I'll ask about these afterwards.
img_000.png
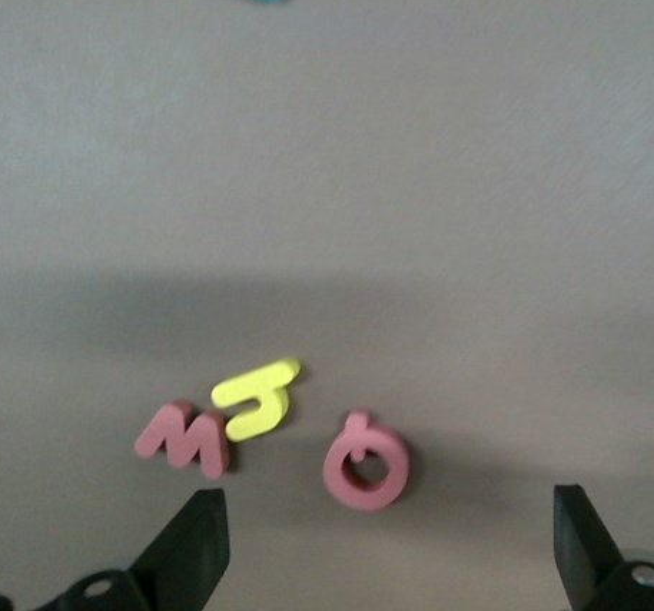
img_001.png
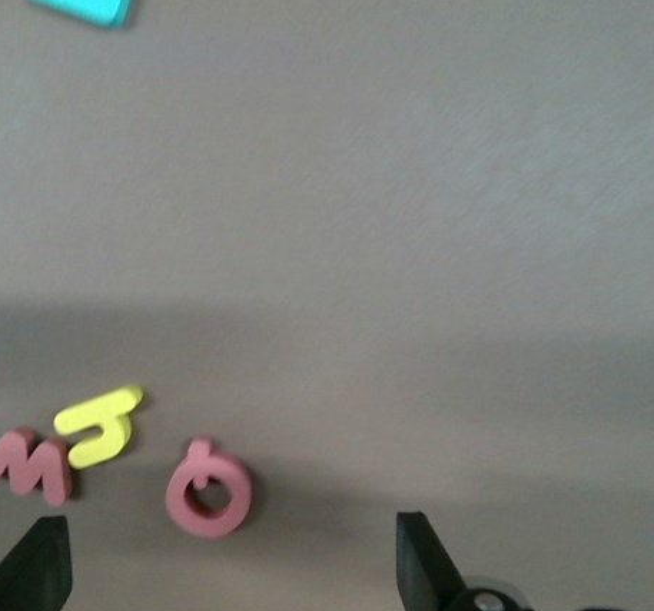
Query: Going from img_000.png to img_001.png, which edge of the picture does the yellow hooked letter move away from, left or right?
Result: right
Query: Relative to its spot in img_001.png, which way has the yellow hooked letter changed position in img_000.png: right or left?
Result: right
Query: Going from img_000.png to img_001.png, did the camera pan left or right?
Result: right
